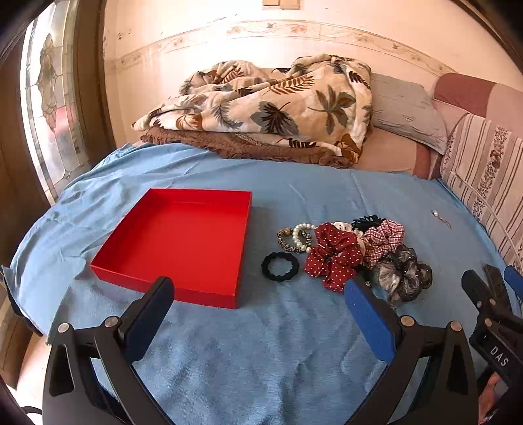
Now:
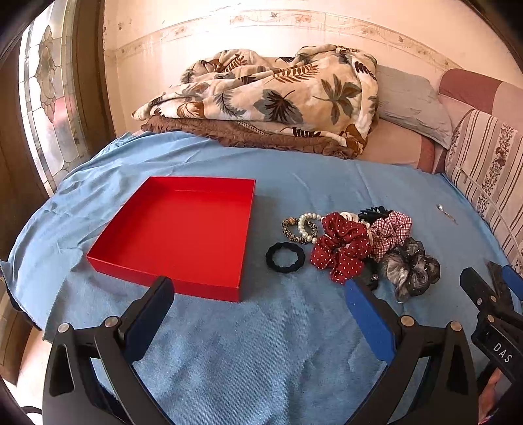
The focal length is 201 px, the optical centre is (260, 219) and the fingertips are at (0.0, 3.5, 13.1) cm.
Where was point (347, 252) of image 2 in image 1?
[339, 260]
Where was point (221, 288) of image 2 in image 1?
[218, 295]
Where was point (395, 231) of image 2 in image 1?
[387, 239]
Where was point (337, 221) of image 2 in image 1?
[329, 231]
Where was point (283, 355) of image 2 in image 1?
[278, 358]
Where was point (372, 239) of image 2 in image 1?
[364, 248]
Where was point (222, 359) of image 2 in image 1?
[220, 362]
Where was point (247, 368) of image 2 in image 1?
[244, 371]
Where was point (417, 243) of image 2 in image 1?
[409, 250]
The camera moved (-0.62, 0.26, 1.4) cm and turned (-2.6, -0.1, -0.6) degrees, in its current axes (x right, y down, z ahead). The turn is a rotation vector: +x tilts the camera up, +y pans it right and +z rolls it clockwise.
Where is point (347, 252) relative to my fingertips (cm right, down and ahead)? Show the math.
In image 1: (339, 260)
Lens distortion: small
With the camera's turn undone = (339, 260) rotated by (2.6, 0.1, 0.6) degrees = (338, 251)
Parallax in x = 338 - 347 = -9 px, too small to triangulate
Depth: about 23.4 cm
Right of the camera: about 11.0 cm
Down from the camera: about 4.1 cm
Offset = (right, down, depth) - fingertips = (11.0, 4.1, 23.4) - (0.0, 3.5, 13.1) = (11.0, 0.6, 10.3) cm
Between the fingers? no
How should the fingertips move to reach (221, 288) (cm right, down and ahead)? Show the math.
In image 1: (218, 295)
Lens distortion: small
With the camera's turn undone = (218, 295) rotated by (2.6, 0.1, 0.6) degrees = (218, 284)
Parallax in y = 284 - 288 = -4 px, too small to triangulate
Depth: about 20.7 cm
Right of the camera: about -4.2 cm
Down from the camera: about 7.5 cm
Offset = (right, down, depth) - fingertips = (-4.2, 7.5, 20.7) - (0.0, 3.5, 13.1) = (-4.2, 4.0, 7.6) cm
Between the fingers? no
